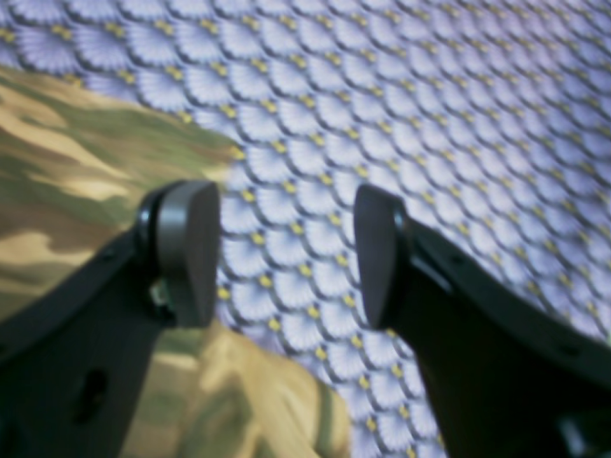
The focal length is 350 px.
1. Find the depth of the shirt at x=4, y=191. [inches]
6.5 inches
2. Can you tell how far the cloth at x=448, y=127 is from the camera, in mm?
270 millimetres
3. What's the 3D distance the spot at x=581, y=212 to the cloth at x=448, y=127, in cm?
14.8 centimetres
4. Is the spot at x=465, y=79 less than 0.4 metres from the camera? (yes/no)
Yes
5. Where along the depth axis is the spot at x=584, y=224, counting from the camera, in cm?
31.0 centimetres
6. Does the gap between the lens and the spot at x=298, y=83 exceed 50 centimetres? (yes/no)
No
